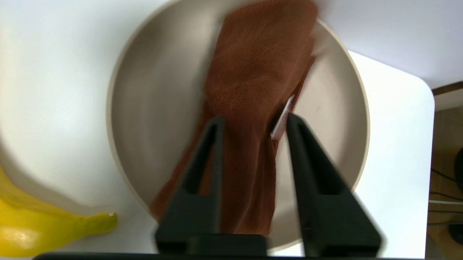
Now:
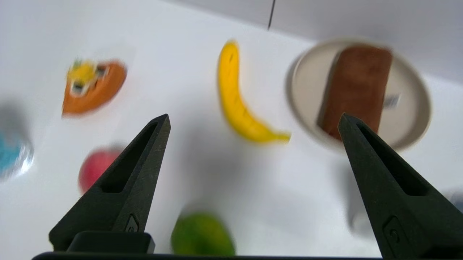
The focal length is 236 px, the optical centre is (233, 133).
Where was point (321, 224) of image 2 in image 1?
out of view
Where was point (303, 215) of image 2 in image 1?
out of view
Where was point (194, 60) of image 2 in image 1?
out of view
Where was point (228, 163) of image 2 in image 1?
out of view
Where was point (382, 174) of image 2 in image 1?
on the gripper
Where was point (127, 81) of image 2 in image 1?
out of view
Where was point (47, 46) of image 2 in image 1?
out of view
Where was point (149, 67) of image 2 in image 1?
out of view
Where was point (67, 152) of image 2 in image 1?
out of view
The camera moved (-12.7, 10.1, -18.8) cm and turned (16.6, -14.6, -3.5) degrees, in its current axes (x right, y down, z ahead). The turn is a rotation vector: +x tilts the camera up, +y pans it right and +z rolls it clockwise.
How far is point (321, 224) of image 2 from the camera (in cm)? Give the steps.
Match in image 1: out of view, so can't triangulate
Depth: about 31.4 cm
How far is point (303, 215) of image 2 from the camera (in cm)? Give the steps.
Match in image 1: out of view, so can't triangulate
Depth: about 31.8 cm
